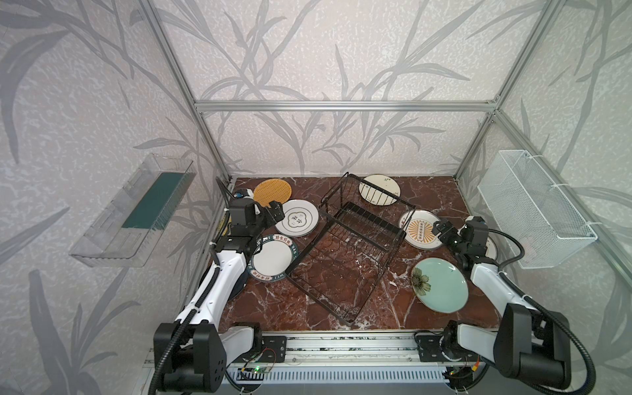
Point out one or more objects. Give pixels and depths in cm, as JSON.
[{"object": "white wire mesh basket", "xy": [542, 226], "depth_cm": 63.9}]
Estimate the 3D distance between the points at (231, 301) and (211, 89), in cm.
80.0
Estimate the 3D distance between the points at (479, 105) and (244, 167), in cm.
109.6
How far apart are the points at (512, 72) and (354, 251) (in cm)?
87.7
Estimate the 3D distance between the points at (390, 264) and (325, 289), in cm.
27.1
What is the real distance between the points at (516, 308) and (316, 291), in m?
0.597
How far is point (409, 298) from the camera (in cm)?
86.4
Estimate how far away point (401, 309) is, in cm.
84.0
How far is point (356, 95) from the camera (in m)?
0.966
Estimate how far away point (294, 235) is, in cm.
102.0
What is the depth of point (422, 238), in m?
1.018
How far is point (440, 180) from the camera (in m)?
1.240
